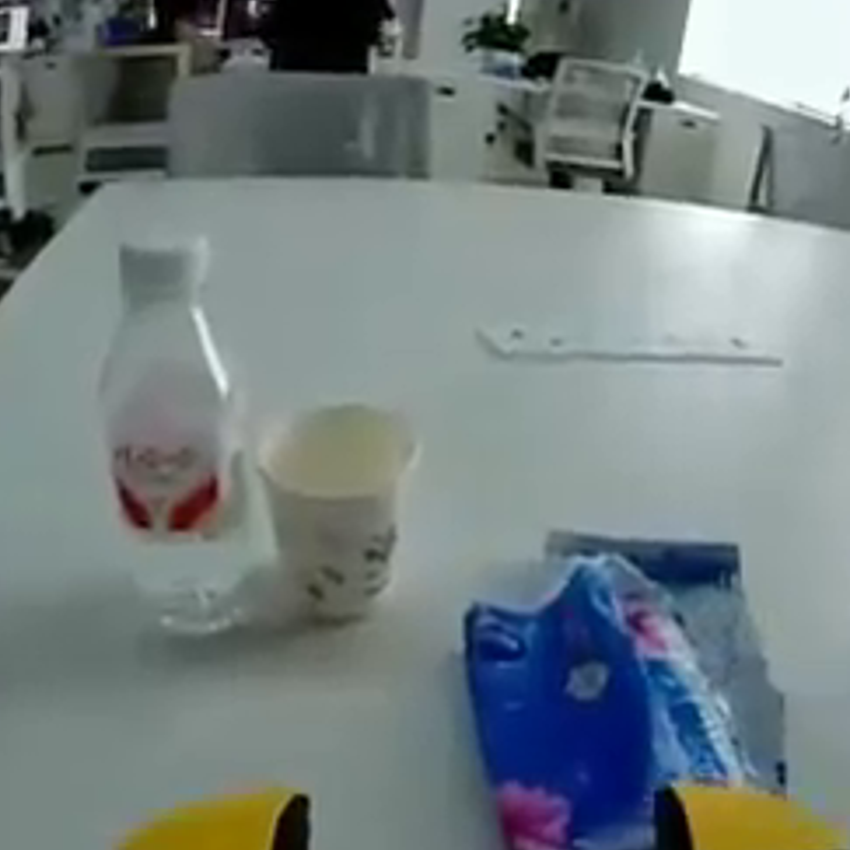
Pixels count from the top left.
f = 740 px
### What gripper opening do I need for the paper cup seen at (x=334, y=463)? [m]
0.051 meters

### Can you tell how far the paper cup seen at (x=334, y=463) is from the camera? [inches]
12.5 inches

